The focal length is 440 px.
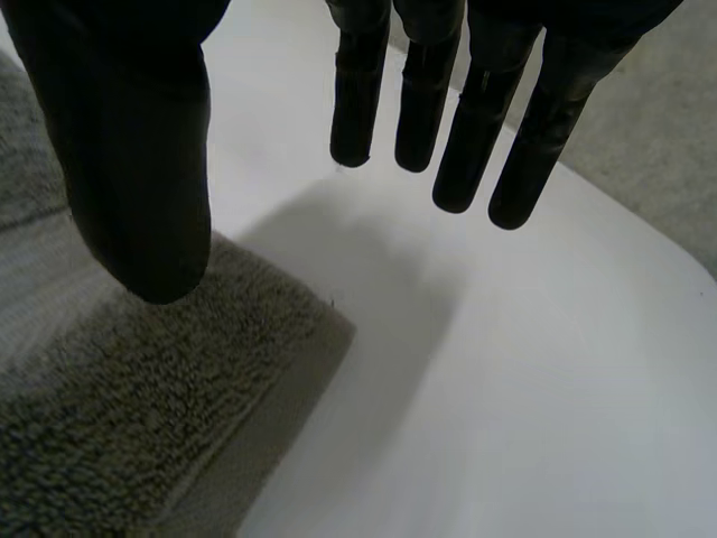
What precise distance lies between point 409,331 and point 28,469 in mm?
136

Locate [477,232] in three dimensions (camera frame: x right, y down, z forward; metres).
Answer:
(0.079, -0.021, 0.281)

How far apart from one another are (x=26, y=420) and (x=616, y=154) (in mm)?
563

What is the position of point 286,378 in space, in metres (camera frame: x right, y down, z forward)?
(-0.021, 0.035, 0.138)

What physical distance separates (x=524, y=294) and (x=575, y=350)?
3.9 centimetres

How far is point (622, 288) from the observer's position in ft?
1.063

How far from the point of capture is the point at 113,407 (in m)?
0.107

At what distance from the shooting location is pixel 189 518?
101 mm

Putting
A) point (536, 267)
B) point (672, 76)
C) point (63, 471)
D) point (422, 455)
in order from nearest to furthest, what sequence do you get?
point (63, 471) < point (422, 455) < point (536, 267) < point (672, 76)

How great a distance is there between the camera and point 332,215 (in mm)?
228

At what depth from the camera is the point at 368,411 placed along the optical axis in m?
0.152

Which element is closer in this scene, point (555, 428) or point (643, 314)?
point (555, 428)

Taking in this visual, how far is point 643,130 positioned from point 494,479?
0.465 meters

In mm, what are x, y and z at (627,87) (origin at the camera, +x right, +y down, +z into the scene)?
(288, -187, 461)

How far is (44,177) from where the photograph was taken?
5.69 inches

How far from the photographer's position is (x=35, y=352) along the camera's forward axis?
10.8 centimetres

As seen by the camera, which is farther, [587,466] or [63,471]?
[587,466]

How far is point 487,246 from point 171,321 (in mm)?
200

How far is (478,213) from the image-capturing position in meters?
0.301

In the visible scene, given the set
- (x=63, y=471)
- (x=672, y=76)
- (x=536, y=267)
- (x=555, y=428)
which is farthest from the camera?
(x=672, y=76)

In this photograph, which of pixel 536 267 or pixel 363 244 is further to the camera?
pixel 536 267

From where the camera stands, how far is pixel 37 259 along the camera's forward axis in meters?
0.126

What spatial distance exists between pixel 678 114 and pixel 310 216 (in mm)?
447
